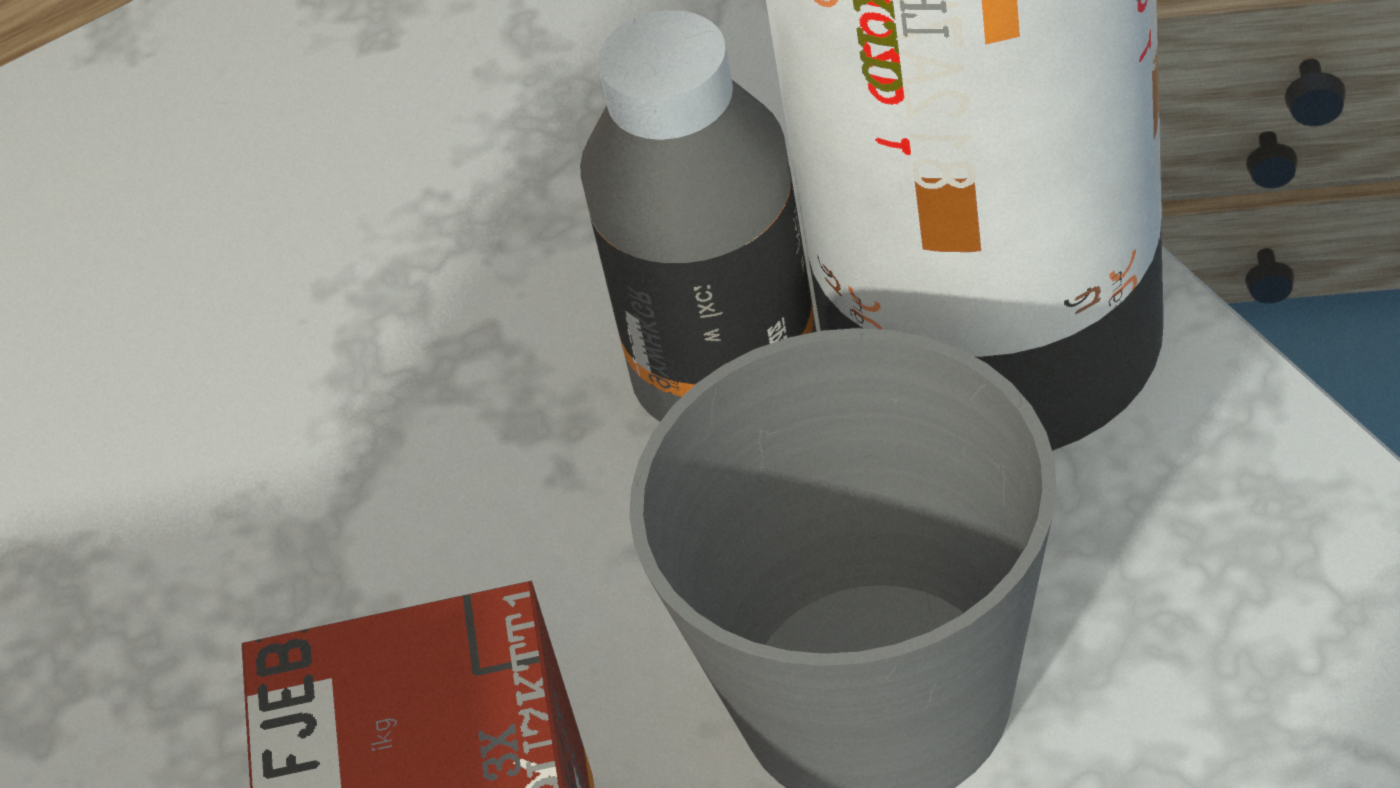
How far off is the cup near column 852, row 551 from whoever took this picture?
Answer: approximately 663 mm
Can you tell me which is farther away, the surface at column 1252, row 155 or the surface at column 753, row 461?
Answer: the surface at column 1252, row 155
Is the bottle near column 690, row 208 located more distant from the camera compared to the surface at column 694, row 8?
Answer: no
Looking at this photo, would you say the surface at column 1050, row 440 is nearer to the camera than the surface at column 913, row 727?
Answer: no
What distance separates the surface at column 282, row 669 from the camera?
Answer: approximately 586 mm
What distance separates the surface at column 616, row 679 from the camera?
Answer: approximately 668 mm
What's the distance between the surface at column 282, row 669 and the bottle near column 690, row 208?
Answer: approximately 149 mm
